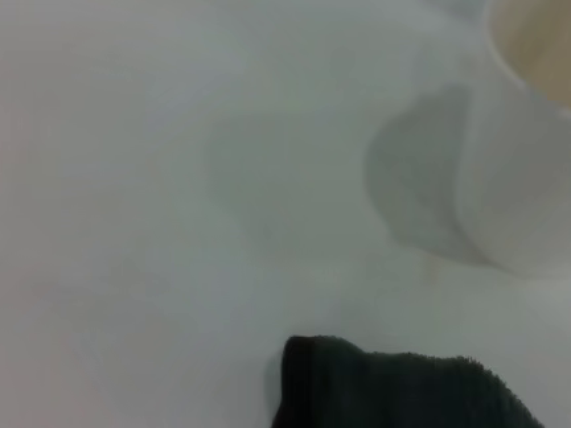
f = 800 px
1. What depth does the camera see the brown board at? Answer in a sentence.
I don't see a brown board.
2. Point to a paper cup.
(567, 173)
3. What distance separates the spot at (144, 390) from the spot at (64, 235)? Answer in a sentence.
The spot at (144, 390) and the spot at (64, 235) are 0.061 metres apart.
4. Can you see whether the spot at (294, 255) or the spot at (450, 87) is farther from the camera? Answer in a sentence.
Depth comparison of the spot at (294, 255) and the spot at (450, 87): the farther is the spot at (450, 87).
